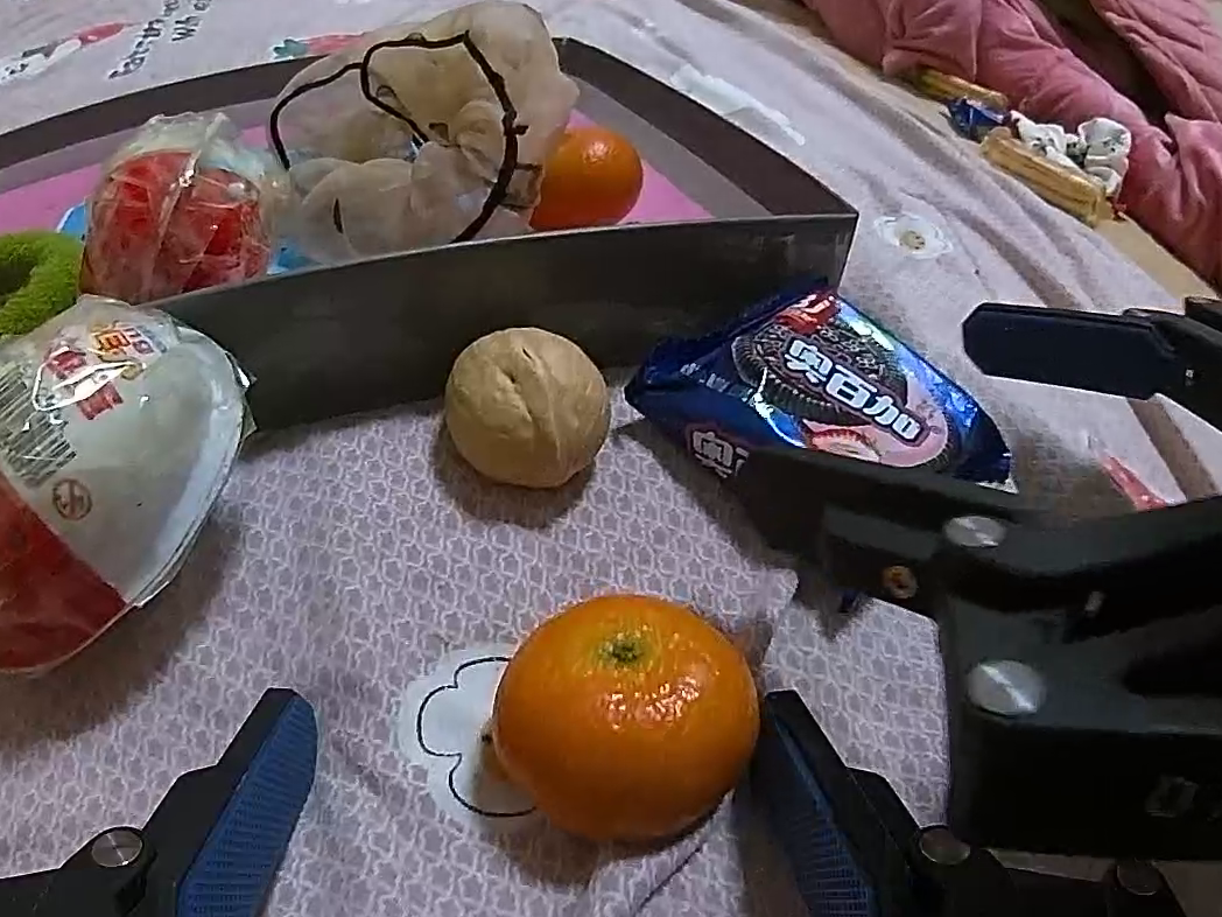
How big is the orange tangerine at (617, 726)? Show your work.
Actual size ≈ 3.7 cm
Edge pixels: (543, 814), (707, 620)
Apparent size = √((707 − 543)² + (814 − 620)²) = 254 px
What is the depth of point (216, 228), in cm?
13.4
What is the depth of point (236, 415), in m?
0.118
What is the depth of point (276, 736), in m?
0.096
